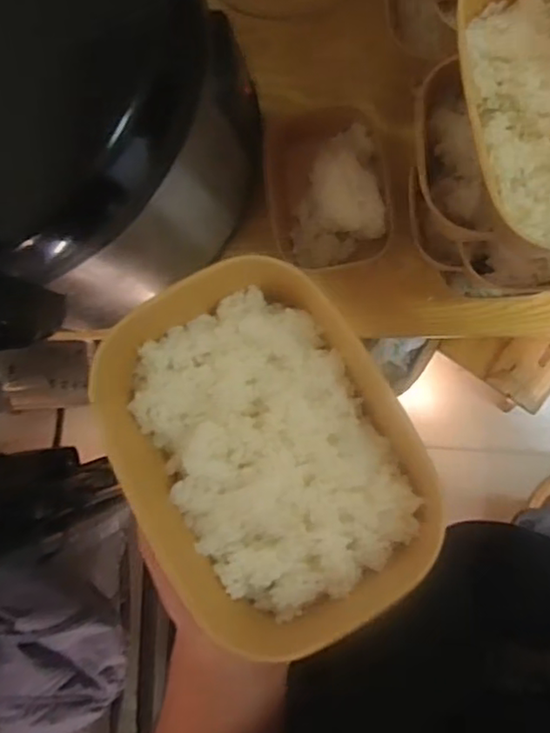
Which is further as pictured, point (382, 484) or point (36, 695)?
point (36, 695)

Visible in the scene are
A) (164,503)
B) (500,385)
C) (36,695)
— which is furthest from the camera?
(500,385)

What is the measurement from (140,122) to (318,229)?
29.7 cm

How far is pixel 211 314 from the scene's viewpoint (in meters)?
0.33

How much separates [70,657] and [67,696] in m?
0.04

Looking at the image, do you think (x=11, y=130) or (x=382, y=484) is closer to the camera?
(x=382, y=484)

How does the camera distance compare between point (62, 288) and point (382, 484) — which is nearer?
point (382, 484)

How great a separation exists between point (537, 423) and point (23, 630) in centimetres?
101.2

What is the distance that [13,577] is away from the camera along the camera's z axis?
745 mm

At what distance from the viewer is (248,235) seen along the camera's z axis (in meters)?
0.66

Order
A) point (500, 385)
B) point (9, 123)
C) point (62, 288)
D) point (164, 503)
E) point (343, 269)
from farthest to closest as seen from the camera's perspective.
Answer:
point (500, 385), point (343, 269), point (62, 288), point (9, 123), point (164, 503)

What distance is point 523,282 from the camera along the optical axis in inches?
18.25

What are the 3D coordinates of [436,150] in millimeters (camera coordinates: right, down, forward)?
(107, -143, 406)

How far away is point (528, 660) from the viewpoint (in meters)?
0.36

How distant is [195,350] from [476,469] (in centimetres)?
111.2

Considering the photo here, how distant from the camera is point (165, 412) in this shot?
1.044 ft

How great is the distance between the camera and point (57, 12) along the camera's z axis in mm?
431

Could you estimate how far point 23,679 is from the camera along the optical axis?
749 mm

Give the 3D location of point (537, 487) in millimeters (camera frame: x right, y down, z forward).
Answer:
(540, 244, 1312)

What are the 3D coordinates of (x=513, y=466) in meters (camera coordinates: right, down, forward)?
(0.492, 0.202, 1.318)

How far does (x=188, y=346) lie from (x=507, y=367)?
0.75 meters

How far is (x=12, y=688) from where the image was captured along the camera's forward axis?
0.74 metres

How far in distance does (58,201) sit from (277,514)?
27.0 centimetres
